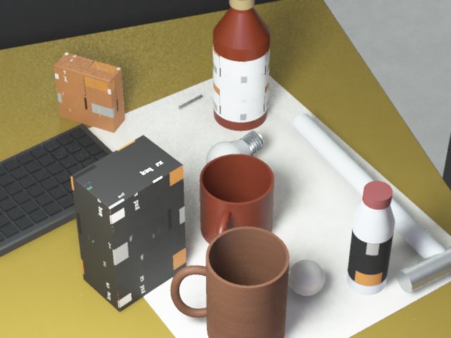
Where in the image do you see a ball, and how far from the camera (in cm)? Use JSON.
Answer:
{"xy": [306, 277], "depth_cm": 119.7}

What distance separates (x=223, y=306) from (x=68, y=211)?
0.272 meters

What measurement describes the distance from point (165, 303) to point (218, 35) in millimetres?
340

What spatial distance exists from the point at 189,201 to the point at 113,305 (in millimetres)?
181

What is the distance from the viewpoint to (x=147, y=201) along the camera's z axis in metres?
1.136

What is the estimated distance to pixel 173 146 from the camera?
1.405m

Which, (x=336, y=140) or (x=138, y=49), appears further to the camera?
(x=138, y=49)

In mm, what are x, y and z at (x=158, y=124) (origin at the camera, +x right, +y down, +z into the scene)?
(-85, -56, 1436)

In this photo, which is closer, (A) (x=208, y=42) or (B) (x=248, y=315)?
(B) (x=248, y=315)

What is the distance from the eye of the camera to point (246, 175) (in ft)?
4.253

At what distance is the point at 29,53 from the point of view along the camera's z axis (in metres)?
1.550

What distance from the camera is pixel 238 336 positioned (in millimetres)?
1135

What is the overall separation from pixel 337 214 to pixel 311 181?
0.207ft

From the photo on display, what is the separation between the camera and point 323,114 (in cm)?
145.4

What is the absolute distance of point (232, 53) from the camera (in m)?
1.346

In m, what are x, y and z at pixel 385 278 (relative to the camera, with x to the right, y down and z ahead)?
(0.173, 0.119, 1.220)

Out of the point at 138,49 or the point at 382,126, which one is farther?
the point at 138,49

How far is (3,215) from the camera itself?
4.231 ft
